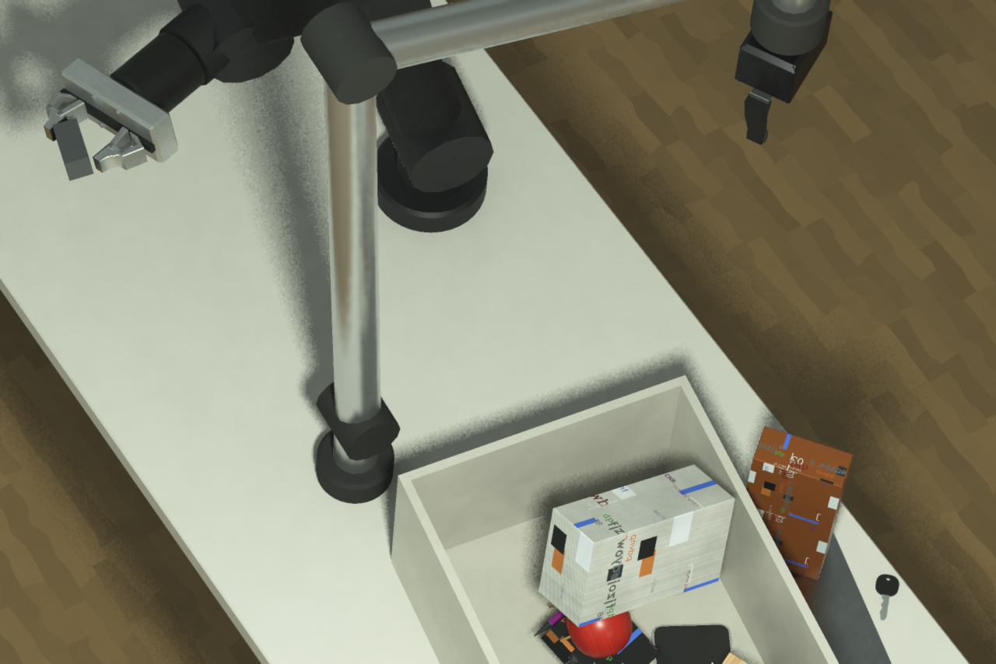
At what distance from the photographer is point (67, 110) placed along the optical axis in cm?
400.5

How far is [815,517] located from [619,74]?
138.5cm

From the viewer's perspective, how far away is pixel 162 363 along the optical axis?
4.168 metres

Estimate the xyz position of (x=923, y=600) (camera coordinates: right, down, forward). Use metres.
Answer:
(0.500, 0.316, 4.891)

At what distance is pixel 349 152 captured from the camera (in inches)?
140.81

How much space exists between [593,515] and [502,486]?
0.207 meters

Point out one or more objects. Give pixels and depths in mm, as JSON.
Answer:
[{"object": "box", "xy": [636, 545], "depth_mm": 3822}]

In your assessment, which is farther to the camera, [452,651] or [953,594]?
[953,594]

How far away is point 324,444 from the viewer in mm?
4089

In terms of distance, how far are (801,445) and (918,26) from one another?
4.915 ft

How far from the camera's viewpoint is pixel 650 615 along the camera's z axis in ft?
13.279

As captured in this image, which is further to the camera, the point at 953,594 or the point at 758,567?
the point at 953,594

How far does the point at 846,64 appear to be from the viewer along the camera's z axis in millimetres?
5294

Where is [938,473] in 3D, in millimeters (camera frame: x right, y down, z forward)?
(528, 169, 4984)

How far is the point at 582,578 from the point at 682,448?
0.285m

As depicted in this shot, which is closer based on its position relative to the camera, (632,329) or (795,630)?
(795,630)

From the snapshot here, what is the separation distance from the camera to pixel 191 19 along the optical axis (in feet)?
13.227

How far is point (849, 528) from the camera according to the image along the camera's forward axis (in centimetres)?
411.6
